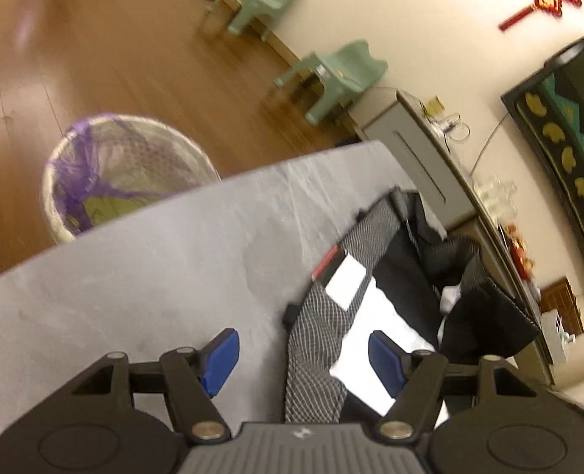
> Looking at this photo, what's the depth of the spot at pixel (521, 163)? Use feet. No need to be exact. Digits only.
4
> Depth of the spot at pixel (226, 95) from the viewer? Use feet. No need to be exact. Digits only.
4
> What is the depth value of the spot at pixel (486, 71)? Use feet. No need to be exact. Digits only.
4
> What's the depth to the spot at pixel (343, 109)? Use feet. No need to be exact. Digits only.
6
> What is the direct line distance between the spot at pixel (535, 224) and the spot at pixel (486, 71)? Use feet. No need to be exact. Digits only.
3
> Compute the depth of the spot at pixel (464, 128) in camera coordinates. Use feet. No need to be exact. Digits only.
5
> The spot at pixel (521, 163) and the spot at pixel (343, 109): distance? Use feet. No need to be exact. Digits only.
3
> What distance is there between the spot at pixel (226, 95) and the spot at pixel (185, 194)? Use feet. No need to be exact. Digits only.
4
